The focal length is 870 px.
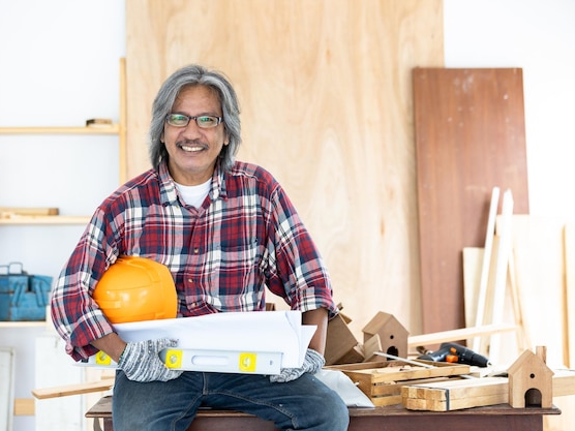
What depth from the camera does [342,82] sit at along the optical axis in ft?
16.3

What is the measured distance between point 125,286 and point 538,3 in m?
3.55

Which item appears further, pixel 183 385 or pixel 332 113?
pixel 332 113

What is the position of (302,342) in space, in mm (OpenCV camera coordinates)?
(42, 353, 2405)

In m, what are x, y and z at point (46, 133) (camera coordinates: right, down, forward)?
(-1.37, -0.46, 4.91)

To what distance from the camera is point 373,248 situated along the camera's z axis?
16.2ft

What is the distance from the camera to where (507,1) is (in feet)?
16.7

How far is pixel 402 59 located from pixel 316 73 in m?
0.51

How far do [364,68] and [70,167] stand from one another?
1.78 meters

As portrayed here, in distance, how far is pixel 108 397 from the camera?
9.07 feet

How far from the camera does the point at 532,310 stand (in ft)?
15.6

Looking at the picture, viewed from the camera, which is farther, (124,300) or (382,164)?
(382,164)

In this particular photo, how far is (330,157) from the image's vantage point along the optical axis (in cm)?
493

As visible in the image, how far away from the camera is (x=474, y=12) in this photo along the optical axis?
16.7 feet

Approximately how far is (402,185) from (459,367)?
7.34ft

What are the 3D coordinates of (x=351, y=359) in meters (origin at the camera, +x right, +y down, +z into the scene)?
(0.23, 0.51, 3.10)

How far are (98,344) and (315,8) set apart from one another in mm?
3014

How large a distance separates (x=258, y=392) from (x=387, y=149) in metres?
2.71

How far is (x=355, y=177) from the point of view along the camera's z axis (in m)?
4.95

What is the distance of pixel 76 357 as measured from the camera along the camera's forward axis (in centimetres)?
257
